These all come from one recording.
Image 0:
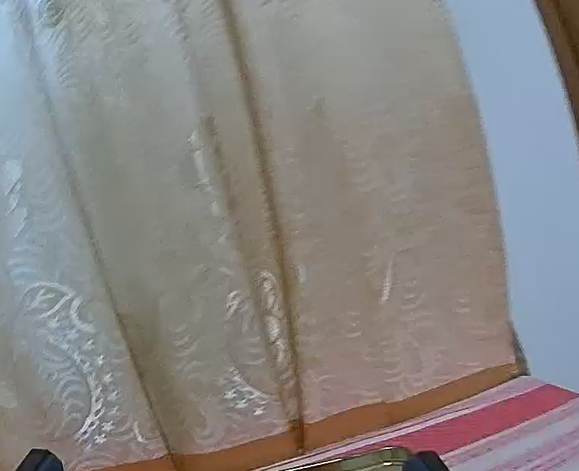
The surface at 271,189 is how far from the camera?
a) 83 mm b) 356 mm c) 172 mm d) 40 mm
b)
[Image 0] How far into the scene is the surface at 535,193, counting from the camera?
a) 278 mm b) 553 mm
b)
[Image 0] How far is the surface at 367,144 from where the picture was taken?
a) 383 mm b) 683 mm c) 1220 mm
a)
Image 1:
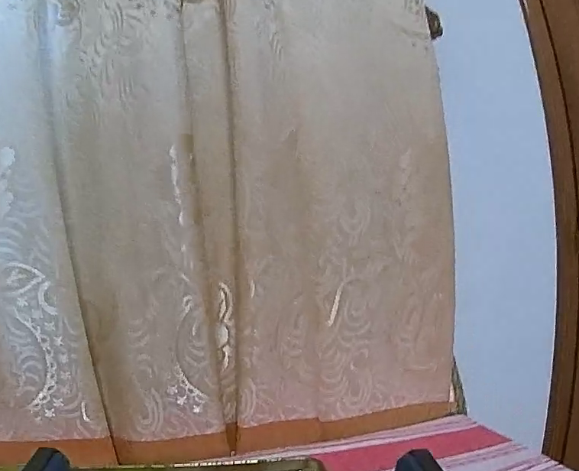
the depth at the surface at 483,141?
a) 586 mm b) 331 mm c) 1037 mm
a)
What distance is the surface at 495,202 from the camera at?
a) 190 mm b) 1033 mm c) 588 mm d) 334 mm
c)
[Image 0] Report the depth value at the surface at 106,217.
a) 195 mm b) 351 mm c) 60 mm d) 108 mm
b)
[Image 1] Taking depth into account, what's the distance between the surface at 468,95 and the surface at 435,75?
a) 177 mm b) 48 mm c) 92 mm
a)
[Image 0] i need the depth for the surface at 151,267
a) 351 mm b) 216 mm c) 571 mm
a)
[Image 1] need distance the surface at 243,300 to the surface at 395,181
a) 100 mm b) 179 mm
b)
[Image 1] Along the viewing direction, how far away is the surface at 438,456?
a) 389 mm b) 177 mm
a)
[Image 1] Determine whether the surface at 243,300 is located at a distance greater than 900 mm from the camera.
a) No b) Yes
a)
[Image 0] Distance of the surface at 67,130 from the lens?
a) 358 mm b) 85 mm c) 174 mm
a)
